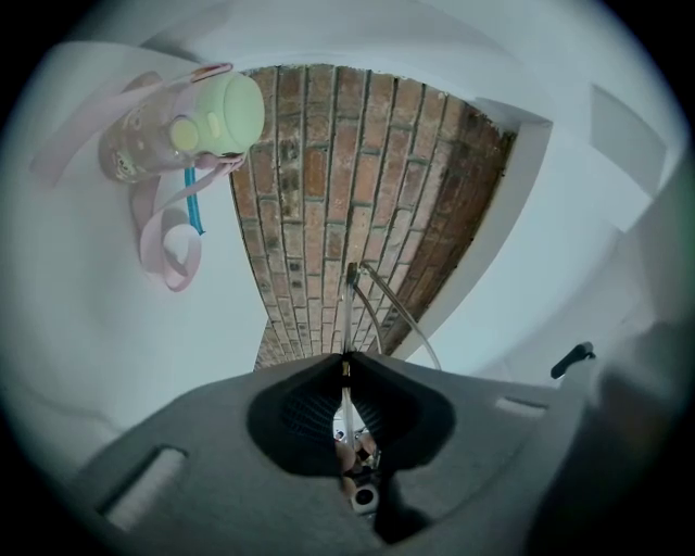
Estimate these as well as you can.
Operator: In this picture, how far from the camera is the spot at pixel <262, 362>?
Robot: About 106 cm.
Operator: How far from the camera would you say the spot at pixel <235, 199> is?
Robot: About 34 cm.
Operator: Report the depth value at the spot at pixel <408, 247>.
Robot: About 48 cm.
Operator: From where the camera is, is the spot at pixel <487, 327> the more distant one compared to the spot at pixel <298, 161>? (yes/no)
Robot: Yes.
